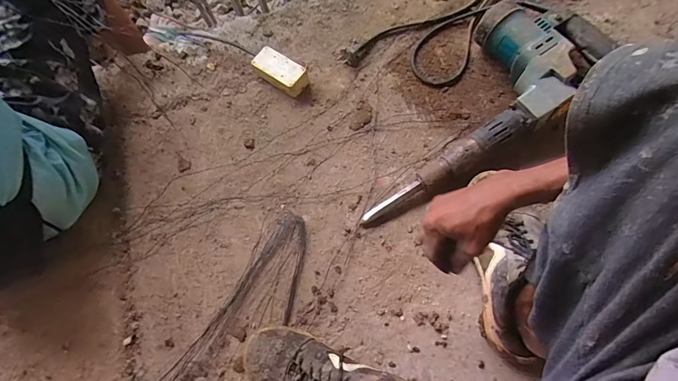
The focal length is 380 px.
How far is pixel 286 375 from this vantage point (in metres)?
0.516

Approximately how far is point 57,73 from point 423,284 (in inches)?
27.09

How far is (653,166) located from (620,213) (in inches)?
1.82

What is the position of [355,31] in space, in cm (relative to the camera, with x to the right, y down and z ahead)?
(3.4, -33.3, 79.0)

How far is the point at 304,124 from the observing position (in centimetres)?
72.7

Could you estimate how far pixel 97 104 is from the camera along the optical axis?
0.672m

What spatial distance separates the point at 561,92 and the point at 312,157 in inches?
17.03

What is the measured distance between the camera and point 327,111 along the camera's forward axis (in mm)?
734

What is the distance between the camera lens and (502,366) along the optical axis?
1.794ft

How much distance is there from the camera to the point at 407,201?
2.125ft

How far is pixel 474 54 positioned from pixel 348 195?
39.0 centimetres

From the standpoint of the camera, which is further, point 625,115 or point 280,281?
point 280,281

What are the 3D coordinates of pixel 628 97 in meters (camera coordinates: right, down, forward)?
(0.184, -0.059, 0.240)

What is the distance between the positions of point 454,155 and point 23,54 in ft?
2.287

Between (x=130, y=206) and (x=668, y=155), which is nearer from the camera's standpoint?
(x=668, y=155)

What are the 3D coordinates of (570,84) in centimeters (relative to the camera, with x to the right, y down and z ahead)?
(38.0, -17.4, 61.7)

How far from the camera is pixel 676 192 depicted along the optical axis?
0.225 metres

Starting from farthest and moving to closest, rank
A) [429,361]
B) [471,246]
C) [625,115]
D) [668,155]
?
[429,361] → [471,246] → [625,115] → [668,155]

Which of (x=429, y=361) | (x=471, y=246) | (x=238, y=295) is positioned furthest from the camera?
(x=238, y=295)

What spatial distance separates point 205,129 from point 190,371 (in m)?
0.434

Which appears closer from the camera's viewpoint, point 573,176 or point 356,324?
point 573,176

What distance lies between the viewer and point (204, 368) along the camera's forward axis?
585 millimetres

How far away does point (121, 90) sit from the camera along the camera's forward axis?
2.604ft
